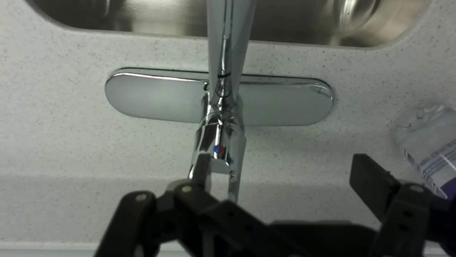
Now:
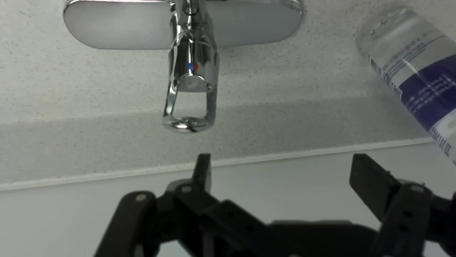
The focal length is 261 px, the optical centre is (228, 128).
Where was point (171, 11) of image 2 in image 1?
[204, 89]
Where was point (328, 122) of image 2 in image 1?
[358, 214]
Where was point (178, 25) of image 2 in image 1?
[209, 105]
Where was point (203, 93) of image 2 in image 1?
[226, 176]
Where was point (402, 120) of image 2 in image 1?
hidden
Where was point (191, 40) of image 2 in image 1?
[219, 121]
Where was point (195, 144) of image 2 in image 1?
hidden
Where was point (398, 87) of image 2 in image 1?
[440, 187]
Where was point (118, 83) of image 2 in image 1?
[143, 148]
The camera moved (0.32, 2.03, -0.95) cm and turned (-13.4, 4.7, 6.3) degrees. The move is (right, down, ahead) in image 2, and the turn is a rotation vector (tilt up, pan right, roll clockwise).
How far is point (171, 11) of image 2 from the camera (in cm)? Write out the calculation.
Same point in image 1: (204, 89)
Lens distortion: small
With the camera's turn undone = (204, 89) rotated by (13.4, -4.7, -6.3) degrees = (172, 27)
Shift in y = 27 - 11 = 16 px
Pixels from centre = 27 - 128 = -101 px
Depth = (focal length * move down - pixels from centre * move ahead) / shift = (261 * 2.03 - (-101) * (-0.95)) / 16 = (529.83 - 95.95) / 16 = 433.88 / 16 = 27.1 cm
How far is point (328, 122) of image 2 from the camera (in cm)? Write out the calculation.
Same point in image 1: (358, 214)
Lens distortion: small
With the camera's turn undone = (358, 214) rotated by (13.4, -4.7, -6.3) degrees = (332, 136)
Shift in y = 136 - 122 = 14 px
Pixels from centre = 136 - 128 = 8 px
Depth = (focal length * move down - pixels from centre * move ahead) / shift = (261 * 2.03 - 8 * (-0.95)) / 14 = (529.83 - (-7.6)) / 14 = 537.43 / 14 = 38.4 cm
